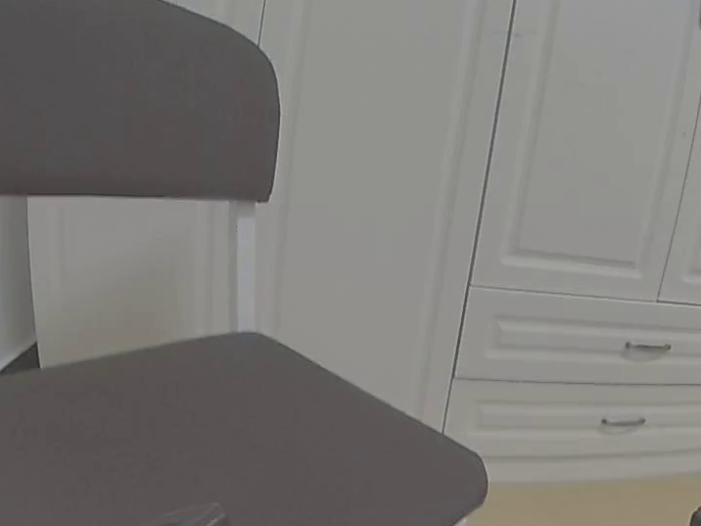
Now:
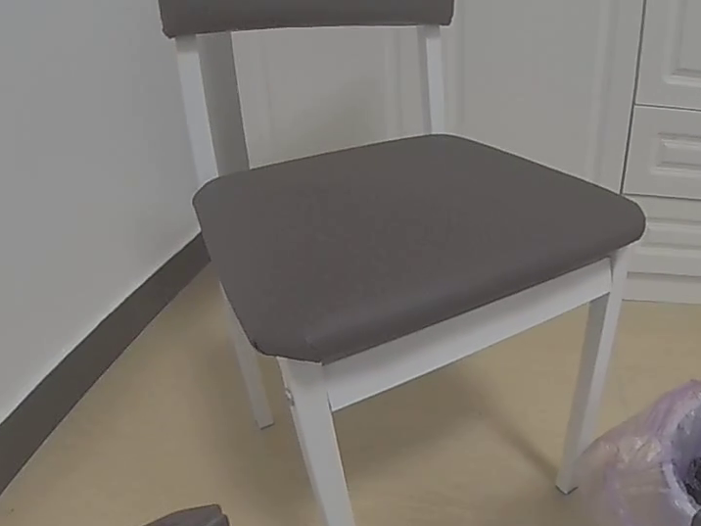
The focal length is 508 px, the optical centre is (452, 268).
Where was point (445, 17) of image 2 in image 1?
[263, 193]
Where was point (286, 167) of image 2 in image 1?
[51, 377]
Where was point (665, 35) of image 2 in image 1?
[504, 215]
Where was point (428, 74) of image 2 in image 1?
[238, 257]
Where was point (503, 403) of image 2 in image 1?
out of view
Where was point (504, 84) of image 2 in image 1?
[329, 259]
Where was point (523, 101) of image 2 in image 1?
[349, 278]
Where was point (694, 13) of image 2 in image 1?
[536, 192]
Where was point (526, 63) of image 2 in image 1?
[354, 237]
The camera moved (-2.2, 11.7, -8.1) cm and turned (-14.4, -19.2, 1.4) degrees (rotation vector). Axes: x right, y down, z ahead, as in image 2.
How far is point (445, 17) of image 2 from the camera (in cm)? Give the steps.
In image 1: (263, 193)
Lens distortion: too large to triangulate
Depth ≈ 67.2 cm
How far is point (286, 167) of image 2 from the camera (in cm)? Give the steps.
In image 1: (51, 377)
Lens distortion: too large to triangulate
Depth ≈ 58.8 cm
